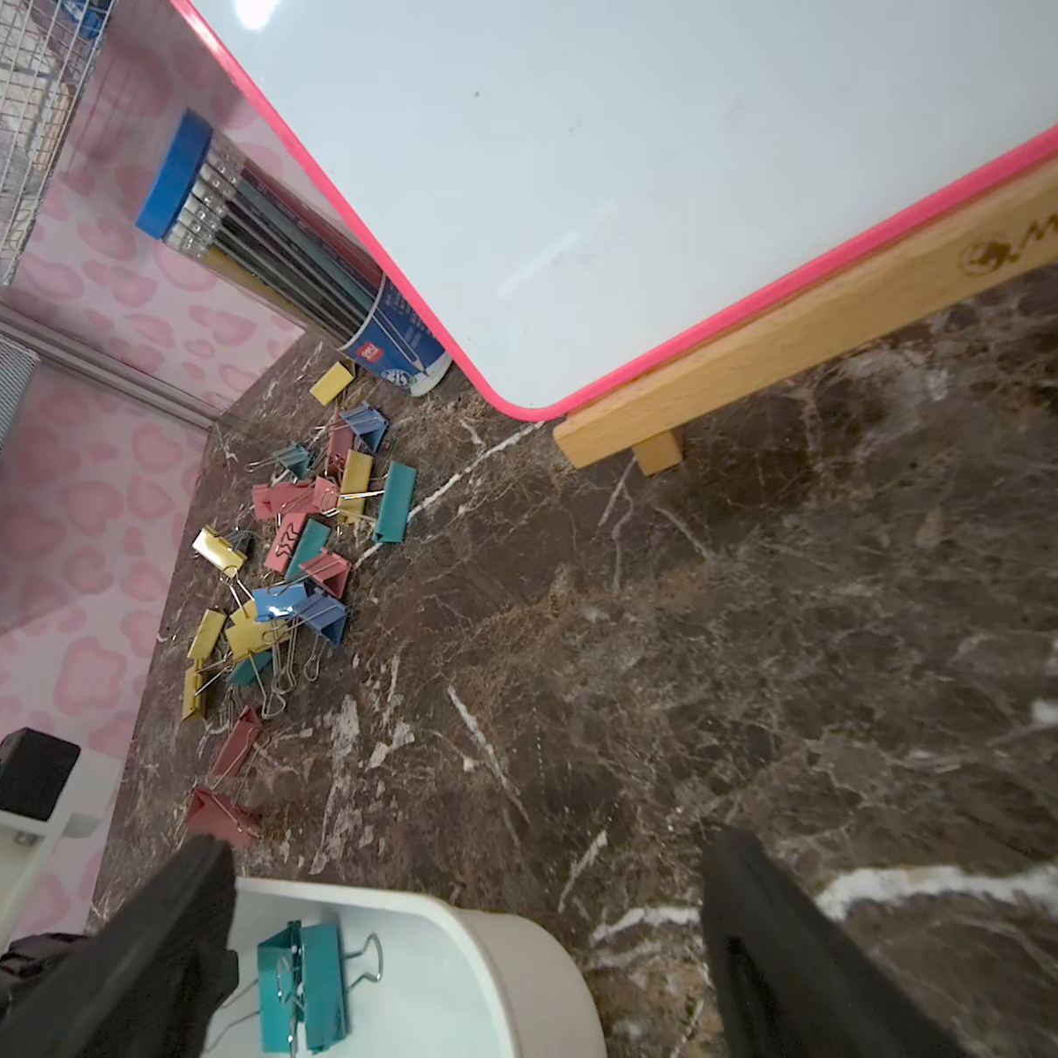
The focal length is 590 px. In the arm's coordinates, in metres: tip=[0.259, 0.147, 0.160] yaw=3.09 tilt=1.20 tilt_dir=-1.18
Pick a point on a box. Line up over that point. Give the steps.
Box: at (495, 962)
Spot straight below the gripper: (816, 894)
Offset right in the picture ≈ -0.080 m
Offset up in the picture ≈ -0.018 m
Picture right, in the arm's axes = (cos(yaw), sin(yaw)) = (cos(3.09), sin(3.09)) = (-0.999, 0.052)
Picture up, in the arm's axes = (-sin(yaw), cos(yaw)) = (-0.052, -0.999)
Move = offset right × picture right + offset up × picture up = -0.080 × (-0.999, 0.052) + (-0.018) × (-0.052, -0.999) = (0.081, 0.014) m
Goal = tip + move = (0.259, 0.147) + (0.081, 0.014) = (0.340, 0.161) m
Distance to move = √(0.081² + 0.014²) = 0.082 m
Lined up already (within 0.02 m)? 0.082 ≥ 0.02, so no
